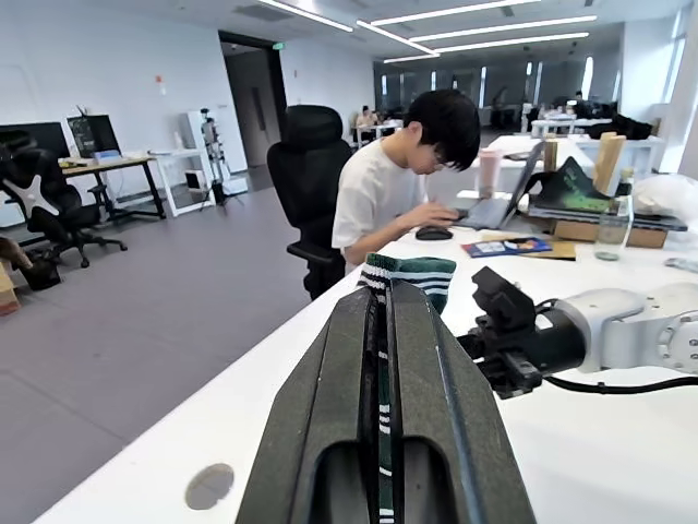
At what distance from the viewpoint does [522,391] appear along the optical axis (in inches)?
9.71

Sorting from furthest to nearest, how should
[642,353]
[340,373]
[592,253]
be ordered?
[592,253] → [642,353] → [340,373]

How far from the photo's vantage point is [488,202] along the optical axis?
1.082 m

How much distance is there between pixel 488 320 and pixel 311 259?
935 millimetres

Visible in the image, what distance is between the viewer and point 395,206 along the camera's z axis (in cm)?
104.7

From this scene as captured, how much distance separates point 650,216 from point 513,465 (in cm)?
102.6

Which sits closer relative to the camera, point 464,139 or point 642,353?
point 642,353

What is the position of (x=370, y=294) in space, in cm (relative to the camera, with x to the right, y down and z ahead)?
(0.3, 0.4, 8.8)

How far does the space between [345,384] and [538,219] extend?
107.5 centimetres

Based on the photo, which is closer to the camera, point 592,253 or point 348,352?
point 348,352

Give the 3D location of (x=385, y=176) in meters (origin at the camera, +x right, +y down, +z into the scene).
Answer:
(0.077, -0.311, 0.989)

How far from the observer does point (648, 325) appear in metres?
0.243

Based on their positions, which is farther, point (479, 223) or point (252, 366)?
point (479, 223)

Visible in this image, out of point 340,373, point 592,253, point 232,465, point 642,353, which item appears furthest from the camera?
point 592,253

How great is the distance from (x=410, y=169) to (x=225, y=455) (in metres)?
0.885

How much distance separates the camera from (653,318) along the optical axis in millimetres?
242

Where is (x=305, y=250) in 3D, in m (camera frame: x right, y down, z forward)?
(-0.197, -0.108, 1.201)

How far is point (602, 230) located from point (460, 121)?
1.424ft

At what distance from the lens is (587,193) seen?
92.4cm

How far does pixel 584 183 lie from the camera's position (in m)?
0.933

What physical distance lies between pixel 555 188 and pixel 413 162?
1.329 feet

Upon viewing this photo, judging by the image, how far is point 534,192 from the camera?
98.5cm

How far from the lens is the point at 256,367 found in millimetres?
491
